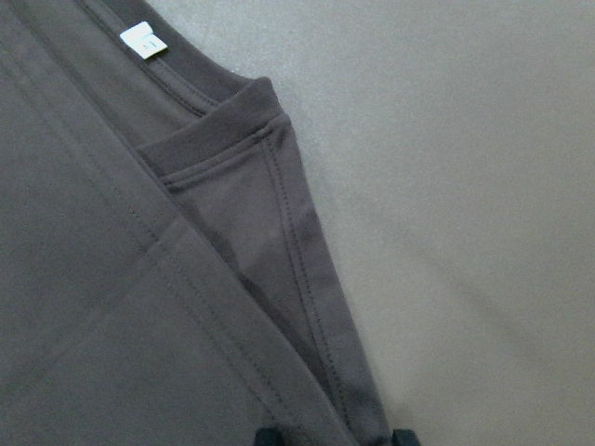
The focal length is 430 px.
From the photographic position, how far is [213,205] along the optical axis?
17.2 centimetres

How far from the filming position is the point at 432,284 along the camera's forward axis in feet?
0.529

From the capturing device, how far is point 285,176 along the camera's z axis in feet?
0.567

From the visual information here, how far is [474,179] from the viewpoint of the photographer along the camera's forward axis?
16.9 centimetres

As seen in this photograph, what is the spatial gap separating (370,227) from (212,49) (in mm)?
105

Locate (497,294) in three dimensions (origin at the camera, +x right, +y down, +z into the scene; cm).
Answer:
(7.4, 2.7, 15.9)

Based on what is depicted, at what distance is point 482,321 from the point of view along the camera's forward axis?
157mm

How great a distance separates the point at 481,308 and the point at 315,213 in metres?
0.071

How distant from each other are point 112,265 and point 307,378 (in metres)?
0.088

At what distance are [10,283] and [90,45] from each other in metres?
0.107

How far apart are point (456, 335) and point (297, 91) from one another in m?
0.116

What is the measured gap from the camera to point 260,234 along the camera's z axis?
16.8cm

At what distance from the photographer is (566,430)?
14.7 cm

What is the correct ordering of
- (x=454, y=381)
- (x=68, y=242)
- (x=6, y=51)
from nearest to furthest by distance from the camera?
(x=454, y=381), (x=68, y=242), (x=6, y=51)

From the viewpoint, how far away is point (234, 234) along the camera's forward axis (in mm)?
169

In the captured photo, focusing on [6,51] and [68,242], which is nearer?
[68,242]

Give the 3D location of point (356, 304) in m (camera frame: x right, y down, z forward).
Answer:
(0.022, 0.031, 0.162)

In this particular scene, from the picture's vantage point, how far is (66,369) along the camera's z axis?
16.3cm

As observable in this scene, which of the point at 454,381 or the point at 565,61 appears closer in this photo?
the point at 454,381

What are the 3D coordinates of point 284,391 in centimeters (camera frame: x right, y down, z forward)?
(-0.5, 6.0, 15.2)

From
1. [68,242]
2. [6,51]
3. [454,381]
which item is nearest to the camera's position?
[454,381]

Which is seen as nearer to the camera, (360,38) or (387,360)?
(387,360)

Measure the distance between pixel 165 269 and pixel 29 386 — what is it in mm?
68
